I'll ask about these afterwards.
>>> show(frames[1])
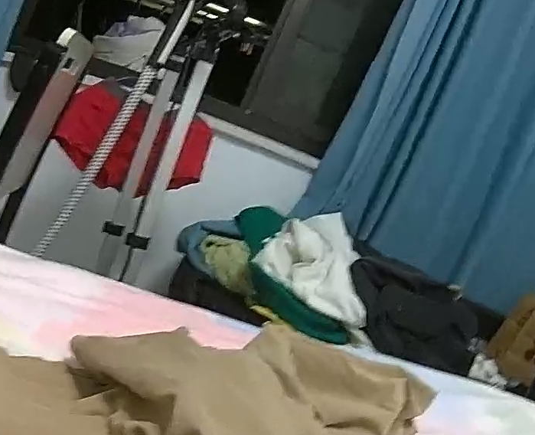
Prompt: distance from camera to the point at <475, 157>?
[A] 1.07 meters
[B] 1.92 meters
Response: B

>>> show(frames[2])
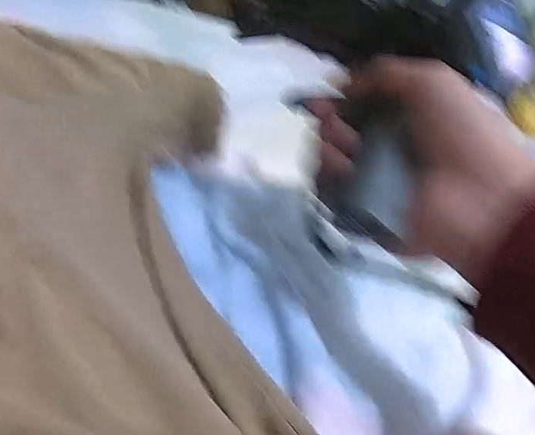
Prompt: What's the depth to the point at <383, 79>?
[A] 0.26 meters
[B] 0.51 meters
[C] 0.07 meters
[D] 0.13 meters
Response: A

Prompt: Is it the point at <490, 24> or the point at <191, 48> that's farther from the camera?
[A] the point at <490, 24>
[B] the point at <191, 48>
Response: B

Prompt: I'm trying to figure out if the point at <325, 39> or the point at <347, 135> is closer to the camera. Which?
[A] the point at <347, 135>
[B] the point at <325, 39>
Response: A

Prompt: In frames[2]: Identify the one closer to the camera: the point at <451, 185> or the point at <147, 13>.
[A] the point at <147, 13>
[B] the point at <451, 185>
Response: B

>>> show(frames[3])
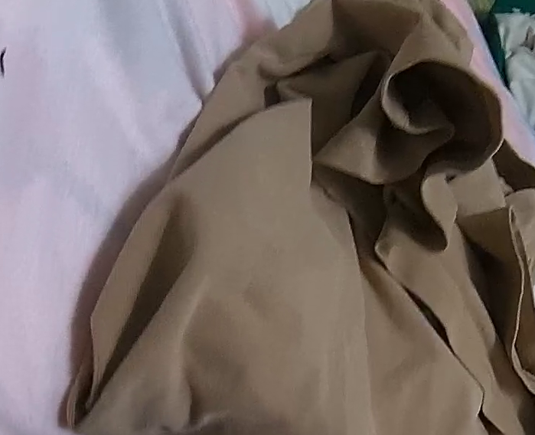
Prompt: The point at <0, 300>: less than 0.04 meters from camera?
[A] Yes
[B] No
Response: B

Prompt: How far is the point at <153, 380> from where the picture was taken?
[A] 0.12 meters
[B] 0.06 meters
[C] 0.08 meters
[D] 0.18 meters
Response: A

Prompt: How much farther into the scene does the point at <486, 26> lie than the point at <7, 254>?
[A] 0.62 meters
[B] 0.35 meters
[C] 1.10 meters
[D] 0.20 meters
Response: C

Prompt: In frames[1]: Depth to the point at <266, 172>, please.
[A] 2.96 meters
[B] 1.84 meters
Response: B

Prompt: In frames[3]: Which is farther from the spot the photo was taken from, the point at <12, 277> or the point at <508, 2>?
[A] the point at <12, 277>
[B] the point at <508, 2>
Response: B

